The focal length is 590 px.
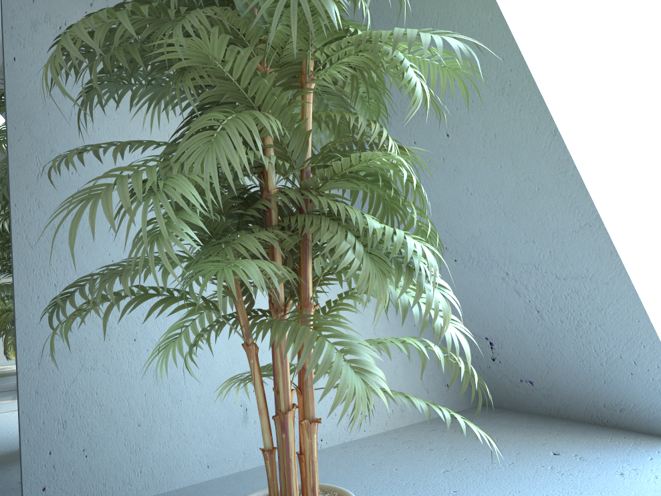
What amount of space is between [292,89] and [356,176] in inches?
10.8

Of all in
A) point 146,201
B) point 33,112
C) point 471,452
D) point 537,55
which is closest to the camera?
point 146,201

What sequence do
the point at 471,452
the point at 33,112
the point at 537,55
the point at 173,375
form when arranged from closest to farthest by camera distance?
the point at 537,55 < the point at 33,112 < the point at 173,375 < the point at 471,452

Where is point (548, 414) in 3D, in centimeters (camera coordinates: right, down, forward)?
(106, 81, 288)

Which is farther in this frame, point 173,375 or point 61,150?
point 173,375

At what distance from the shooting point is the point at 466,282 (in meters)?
2.63

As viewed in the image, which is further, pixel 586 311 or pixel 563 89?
pixel 586 311

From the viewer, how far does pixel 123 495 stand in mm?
2073

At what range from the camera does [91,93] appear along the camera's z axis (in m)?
1.32

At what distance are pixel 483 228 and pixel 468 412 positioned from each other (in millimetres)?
1183

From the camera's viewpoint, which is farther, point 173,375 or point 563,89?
point 173,375

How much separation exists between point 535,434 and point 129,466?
1691mm

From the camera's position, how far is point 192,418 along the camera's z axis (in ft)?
7.37

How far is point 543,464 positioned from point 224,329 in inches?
51.8

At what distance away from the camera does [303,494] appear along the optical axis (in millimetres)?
1295

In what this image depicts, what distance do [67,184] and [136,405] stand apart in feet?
2.69

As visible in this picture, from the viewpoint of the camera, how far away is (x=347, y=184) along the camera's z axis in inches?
51.1

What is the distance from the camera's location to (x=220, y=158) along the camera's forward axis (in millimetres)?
982

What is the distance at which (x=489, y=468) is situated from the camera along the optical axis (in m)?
2.20

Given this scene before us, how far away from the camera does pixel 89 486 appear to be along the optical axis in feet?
6.59

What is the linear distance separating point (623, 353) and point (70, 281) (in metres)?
2.06

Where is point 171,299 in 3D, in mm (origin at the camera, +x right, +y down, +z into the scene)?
(-319, 104, 1187)

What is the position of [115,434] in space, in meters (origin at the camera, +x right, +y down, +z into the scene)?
(-0.75, 0.66, 2.07)
